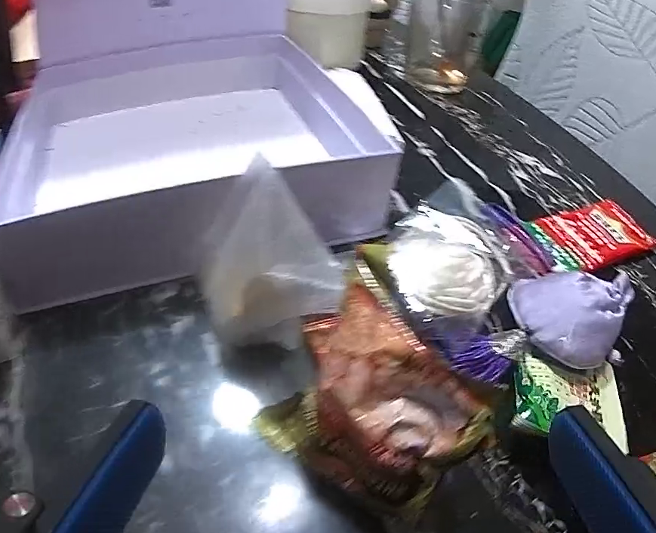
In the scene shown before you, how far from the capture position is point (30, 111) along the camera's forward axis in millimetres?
272

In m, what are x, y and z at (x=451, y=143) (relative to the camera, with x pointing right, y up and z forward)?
(0.106, 0.106, 0.379)

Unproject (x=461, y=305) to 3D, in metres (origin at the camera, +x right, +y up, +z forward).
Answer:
(0.067, -0.020, 0.225)

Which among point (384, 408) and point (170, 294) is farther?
point (170, 294)

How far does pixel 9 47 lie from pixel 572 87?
0.601 metres

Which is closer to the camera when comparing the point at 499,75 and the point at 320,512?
the point at 320,512

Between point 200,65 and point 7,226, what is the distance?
25.1 centimetres

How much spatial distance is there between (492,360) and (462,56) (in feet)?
1.146

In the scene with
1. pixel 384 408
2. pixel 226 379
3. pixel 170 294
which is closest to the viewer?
pixel 384 408

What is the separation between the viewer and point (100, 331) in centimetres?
21.1

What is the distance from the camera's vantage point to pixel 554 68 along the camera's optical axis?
0.485 m

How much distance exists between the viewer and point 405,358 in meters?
0.133

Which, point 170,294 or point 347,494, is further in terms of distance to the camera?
point 170,294

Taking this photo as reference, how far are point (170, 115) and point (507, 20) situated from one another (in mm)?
1996

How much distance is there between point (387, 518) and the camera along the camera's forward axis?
161 millimetres

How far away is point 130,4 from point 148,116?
0.101m

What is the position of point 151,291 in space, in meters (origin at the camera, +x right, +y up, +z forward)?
(-0.094, -0.013, 0.233)

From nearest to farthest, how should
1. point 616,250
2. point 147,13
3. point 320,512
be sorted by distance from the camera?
1. point 320,512
2. point 616,250
3. point 147,13

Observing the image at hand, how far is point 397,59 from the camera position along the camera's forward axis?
525 millimetres

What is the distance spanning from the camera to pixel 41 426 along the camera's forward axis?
0.557ft

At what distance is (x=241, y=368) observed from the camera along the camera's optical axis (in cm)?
20.6

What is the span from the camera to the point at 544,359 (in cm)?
21.2

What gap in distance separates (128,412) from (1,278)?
0.501 ft
